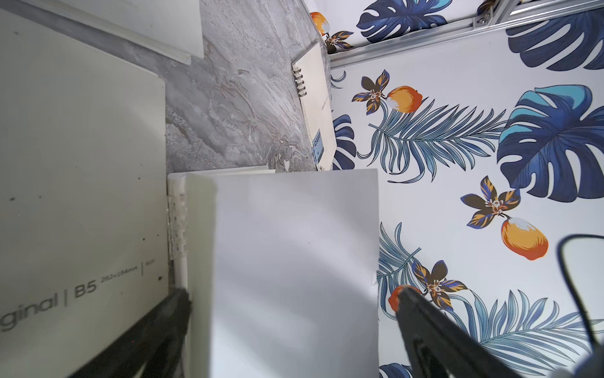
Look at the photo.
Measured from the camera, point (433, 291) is 59 cm away.
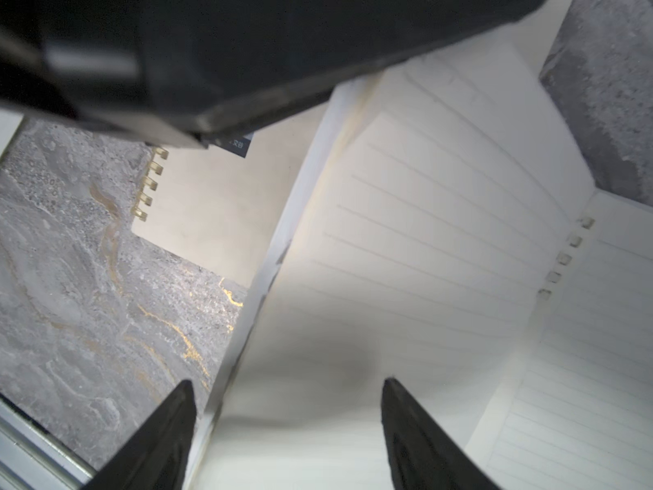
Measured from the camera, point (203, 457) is 9 cm away.
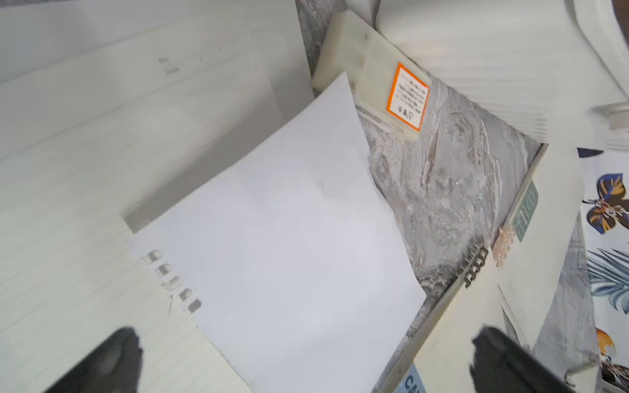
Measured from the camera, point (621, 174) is 56 cm away.
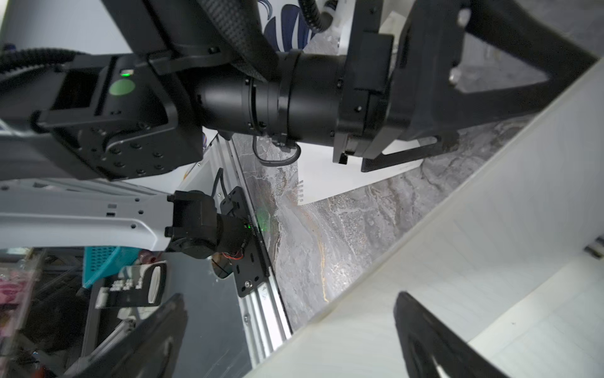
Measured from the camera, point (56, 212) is 22 cm away.
